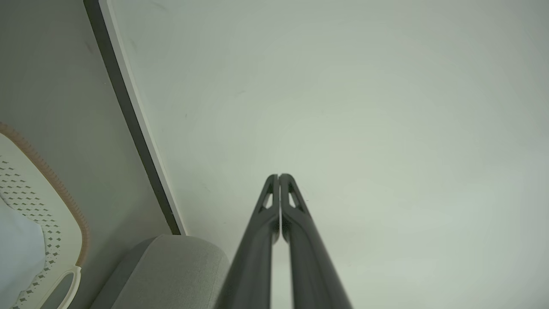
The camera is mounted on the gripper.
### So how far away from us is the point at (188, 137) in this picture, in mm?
It's roughly 680 mm from the lens.

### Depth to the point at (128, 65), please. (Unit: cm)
That's 56.5 cm.

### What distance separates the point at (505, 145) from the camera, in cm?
About 63.6 cm from the camera.

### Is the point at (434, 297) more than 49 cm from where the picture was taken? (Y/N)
Y

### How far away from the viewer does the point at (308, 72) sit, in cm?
That's 56.2 cm.

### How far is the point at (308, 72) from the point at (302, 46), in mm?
About 66 mm.

